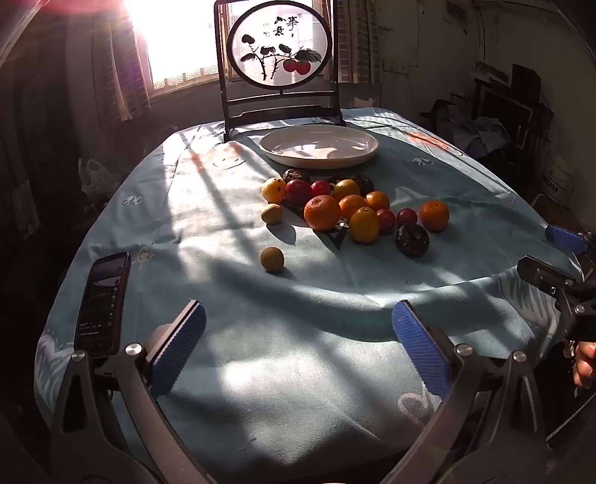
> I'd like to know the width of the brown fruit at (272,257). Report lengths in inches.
1.0 in.
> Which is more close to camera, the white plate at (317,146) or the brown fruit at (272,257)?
The brown fruit.
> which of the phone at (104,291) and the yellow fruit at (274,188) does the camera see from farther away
The yellow fruit.
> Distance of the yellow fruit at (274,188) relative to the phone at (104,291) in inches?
11.2 in.
